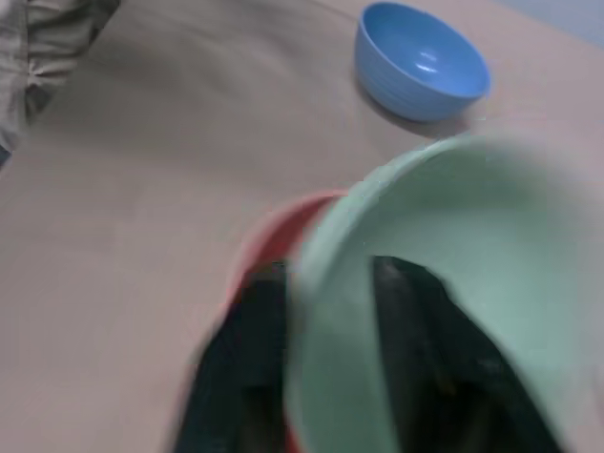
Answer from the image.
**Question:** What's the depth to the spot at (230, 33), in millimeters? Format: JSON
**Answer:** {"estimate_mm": 330}

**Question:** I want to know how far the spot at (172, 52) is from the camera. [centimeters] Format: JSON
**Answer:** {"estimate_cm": 29.6}

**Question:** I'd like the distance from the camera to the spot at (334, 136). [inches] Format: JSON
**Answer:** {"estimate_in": 12.1}

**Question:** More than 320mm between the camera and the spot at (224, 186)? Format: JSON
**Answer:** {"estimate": false}

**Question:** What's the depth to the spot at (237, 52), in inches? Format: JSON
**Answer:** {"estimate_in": 12.6}

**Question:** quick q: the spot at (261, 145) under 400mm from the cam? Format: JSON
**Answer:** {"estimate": true}

